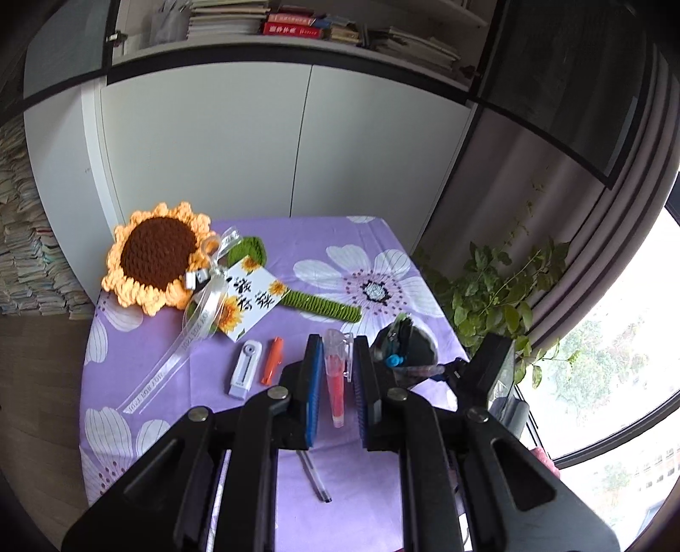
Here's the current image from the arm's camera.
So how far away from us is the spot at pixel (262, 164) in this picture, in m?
About 0.605 m.
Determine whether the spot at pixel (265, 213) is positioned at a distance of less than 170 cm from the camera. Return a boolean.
true
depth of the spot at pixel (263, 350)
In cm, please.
31.8 cm from the camera.
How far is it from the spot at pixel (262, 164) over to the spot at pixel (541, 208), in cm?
Roughly 76.7 cm.
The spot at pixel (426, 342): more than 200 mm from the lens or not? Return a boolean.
true
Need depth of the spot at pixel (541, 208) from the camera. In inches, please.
The camera is 21.6 in from the spot at pixel (541, 208).
